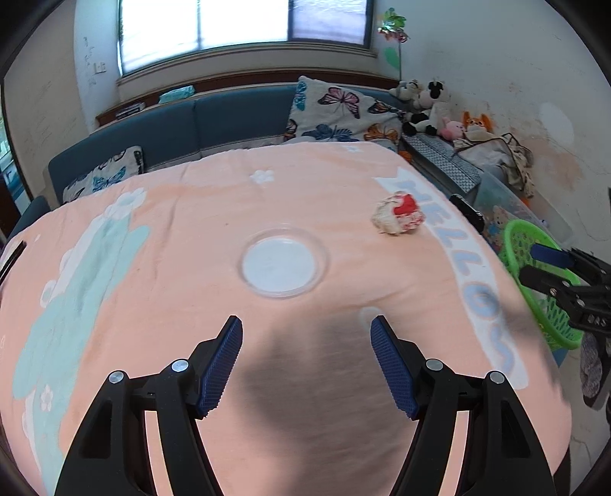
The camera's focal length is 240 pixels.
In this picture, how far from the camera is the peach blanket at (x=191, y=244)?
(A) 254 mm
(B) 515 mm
A
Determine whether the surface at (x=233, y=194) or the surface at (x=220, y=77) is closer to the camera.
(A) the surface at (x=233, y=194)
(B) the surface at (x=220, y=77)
A
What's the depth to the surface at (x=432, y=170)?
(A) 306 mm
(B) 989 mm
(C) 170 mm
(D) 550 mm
B
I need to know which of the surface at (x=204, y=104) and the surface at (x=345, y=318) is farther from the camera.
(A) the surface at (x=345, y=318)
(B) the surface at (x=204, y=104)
B
